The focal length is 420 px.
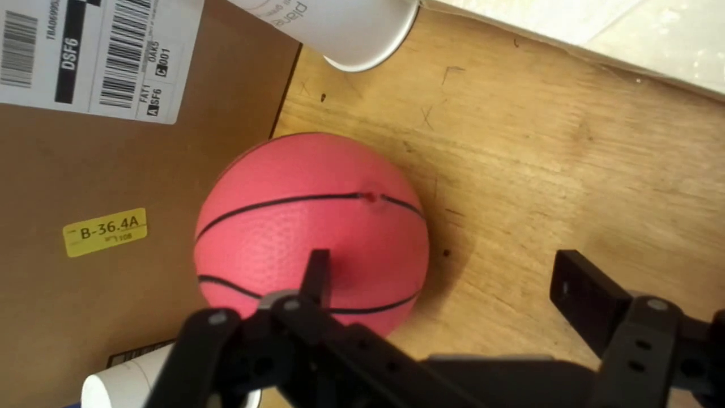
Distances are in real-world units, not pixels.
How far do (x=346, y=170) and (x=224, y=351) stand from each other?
0.10 m

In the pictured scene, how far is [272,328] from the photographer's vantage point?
0.368ft

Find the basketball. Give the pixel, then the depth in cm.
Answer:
[311, 226], 16.4 cm

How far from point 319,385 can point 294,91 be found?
260 millimetres

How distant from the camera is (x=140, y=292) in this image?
31.7 cm

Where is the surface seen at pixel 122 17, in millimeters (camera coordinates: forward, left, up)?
(218, 127, 99)

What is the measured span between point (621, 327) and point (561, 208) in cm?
11.0

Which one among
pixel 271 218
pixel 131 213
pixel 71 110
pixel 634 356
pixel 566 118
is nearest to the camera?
pixel 634 356

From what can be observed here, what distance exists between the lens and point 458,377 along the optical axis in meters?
0.09

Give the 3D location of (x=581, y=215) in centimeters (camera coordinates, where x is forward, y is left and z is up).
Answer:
(19.3, -10.1, -0.4)

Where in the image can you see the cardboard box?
(164,187)

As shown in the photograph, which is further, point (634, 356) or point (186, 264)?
point (186, 264)

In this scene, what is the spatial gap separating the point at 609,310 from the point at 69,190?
27.5 cm

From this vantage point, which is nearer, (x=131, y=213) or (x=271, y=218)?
(x=271, y=218)

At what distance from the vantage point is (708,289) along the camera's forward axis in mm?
165

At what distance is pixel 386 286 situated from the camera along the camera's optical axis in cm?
17.6

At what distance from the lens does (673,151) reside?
0.563ft

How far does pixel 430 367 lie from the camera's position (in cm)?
9.1

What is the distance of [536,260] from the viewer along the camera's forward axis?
0.678 ft
